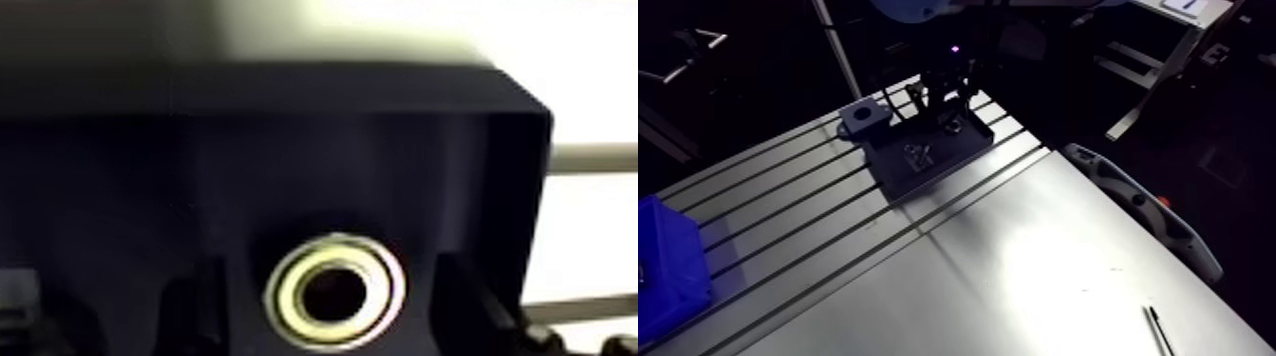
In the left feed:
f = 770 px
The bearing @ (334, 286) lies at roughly seven inches from the camera.
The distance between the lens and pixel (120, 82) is six inches.
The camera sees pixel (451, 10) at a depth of seven inches.
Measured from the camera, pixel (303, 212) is seven inches away.
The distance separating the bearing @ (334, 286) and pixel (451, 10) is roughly three inches.
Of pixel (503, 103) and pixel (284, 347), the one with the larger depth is pixel (284, 347).
